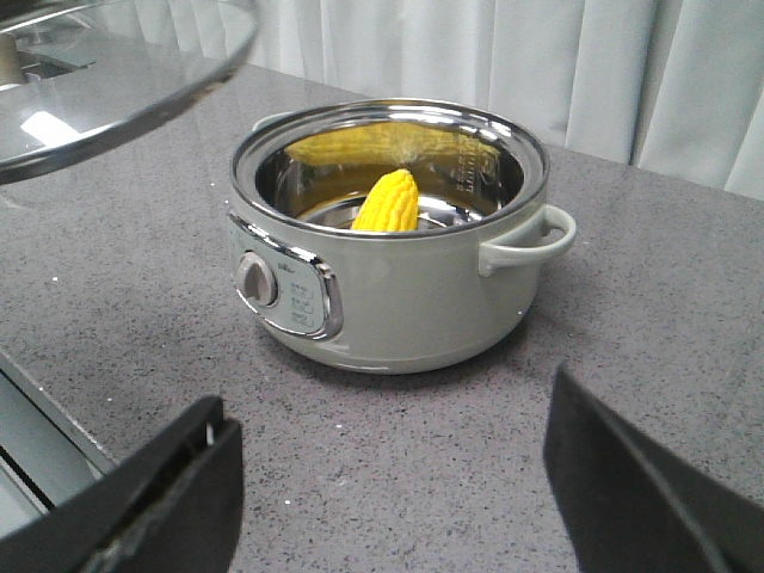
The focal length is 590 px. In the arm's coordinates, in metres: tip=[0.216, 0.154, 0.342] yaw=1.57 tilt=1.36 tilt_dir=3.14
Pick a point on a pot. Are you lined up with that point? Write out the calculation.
Pot: at (364, 301)
Going straight down, the gripper lands: below the image
Error right in the image ≈ -0.016 m
Error up in the image ≈ 0.225 m
Image right, in the arm's axes = (cos(yaw), sin(yaw)) = (cos(1.57), sin(1.57)) = (0.001, 1.000)
Image up, in the arm's axes = (-sin(yaw), cos(yaw)) = (-1.000, 0.001)
Move = error right · image right + error up · image up = -0.016 · (0.001, 1.000) + 0.225 · (-1.000, 0.001) = (-0.225, -0.016) m
Target = tip + move = (0.216, 0.154) + (-0.225, -0.016) = (-0.009, 0.138) m
Length of the move = √((-0.225)² + (-0.016)²) = 0.226 m
Lined up (within 0.02 m)? 0.226 ≥ 0.02, so no
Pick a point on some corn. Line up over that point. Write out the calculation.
Corn: at (390, 205)
Going straight down, the gripper lands: below the image
Error right in the image ≈ 0.003 m
Error up in the image ≈ 0.347 m
Image right, in the arm's axes = (cos(yaw), sin(yaw)) = (cos(1.57), sin(1.57)) = (0.001, 1.000)
Image up, in the arm's axes = (-sin(yaw), cos(yaw)) = (-1.000, 0.001)
Move = error right · image right + error up · image up = 0.003 · (0.001, 1.000) + 0.347 · (-1.000, 0.001) = (-0.347, 0.003) m
Target = tip + move = (0.216, 0.154) + (-0.347, 0.003) = (-0.131, 0.157) m
Length of the move = √((-0.347)² + 0.003²) = 0.347 m
Lined up before the move (within 0.02 m)? 0.347 ≥ 0.02, so no
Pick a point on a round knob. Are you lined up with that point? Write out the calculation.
Round knob: at (256, 281)
Going straight down, the gripper lands: below the image
Error right in the image ≈ -0.091 m
Error up in the image ≈ 0.255 m
Image right, in the arm's axes = (cos(yaw), sin(yaw)) = (cos(1.57), sin(1.57)) = (0.001, 1.000)
Image up, in the arm's axes = (-sin(yaw), cos(yaw)) = (-1.000, 0.001)
Move = error right · image right + error up · image up = -0.091 · (0.001, 1.000) + 0.255 · (-1.000, 0.001) = (-0.255, -0.091) m
Target = tip + move = (0.216, 0.154) + (-0.255, -0.091) = (-0.039, 0.063) m
Length of the move = √((-0.255)² + (-0.091)²) = 0.271 m
Lined up (within 0.02 m)? 0.271 ≥ 0.02, so no
